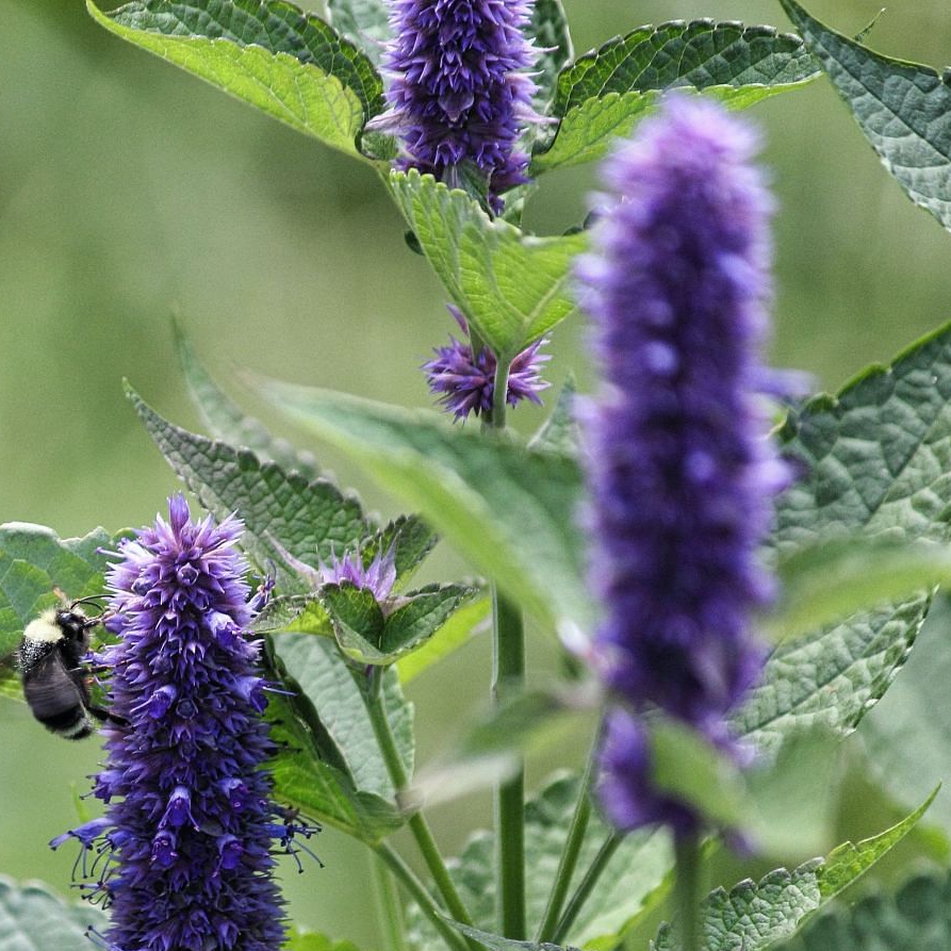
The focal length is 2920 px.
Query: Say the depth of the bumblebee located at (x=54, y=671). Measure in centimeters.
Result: About 35 centimeters
